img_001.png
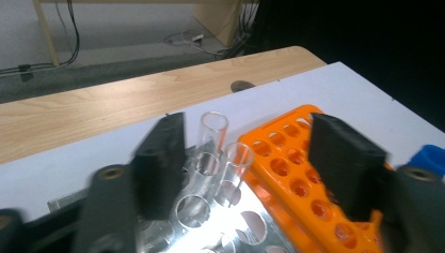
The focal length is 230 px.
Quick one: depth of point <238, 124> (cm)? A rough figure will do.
29 cm.
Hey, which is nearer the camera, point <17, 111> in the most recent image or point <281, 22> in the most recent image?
Point <17, 111> in the most recent image.
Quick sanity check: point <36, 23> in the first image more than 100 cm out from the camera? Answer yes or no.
Yes.
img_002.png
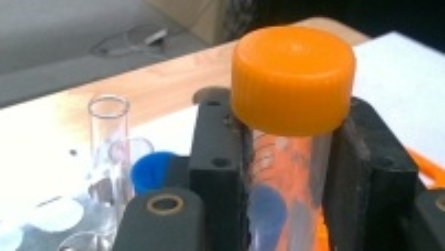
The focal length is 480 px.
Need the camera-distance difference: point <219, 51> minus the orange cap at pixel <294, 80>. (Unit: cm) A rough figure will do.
44 cm.
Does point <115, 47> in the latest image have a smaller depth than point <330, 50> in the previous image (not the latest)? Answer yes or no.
No.
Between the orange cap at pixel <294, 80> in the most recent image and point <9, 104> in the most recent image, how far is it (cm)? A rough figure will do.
161 cm.
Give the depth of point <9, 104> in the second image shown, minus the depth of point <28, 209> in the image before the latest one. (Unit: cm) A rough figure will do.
135 cm.
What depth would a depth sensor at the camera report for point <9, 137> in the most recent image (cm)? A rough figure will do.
36 cm.
